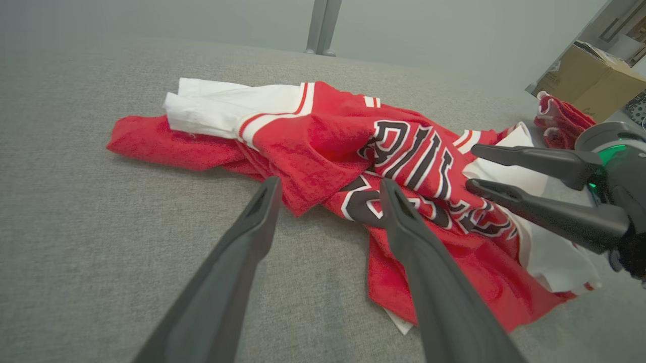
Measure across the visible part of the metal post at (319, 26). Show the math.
Physical span ~ 6.1 cm
Edges: (309, 25), (334, 28)
Span in pixels = sqrt((334 - 309)**2 + (28 - 25)**2) = 25 px
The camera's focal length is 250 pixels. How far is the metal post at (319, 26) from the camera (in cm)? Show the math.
Depth = focal length * physical span / span in pixels = 250 * 6.1 / 25 = 61.0 cm
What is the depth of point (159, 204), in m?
0.149
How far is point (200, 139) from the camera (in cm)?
16.0
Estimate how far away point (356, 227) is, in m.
0.174
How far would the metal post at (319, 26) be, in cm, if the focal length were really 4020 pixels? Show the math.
Depth = focal length * physical span / span in pixels = 4020 * 6.1 / 25 = 980.9 cm
